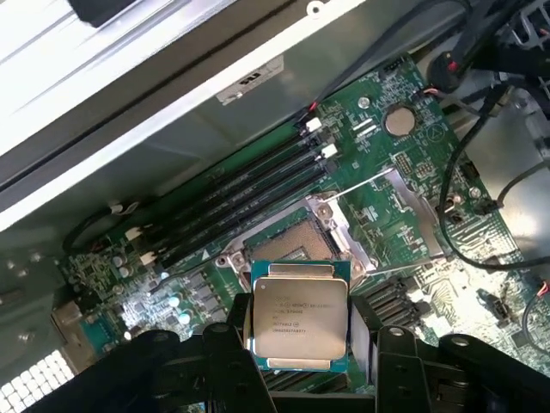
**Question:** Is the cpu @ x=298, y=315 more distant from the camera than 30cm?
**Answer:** no

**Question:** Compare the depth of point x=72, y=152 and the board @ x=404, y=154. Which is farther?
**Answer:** board @ x=404, y=154

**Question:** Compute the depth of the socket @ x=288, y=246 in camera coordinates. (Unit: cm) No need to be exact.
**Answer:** 25

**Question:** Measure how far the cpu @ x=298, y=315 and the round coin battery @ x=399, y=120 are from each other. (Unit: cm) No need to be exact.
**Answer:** 16

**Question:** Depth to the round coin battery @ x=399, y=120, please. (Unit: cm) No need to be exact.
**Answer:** 24

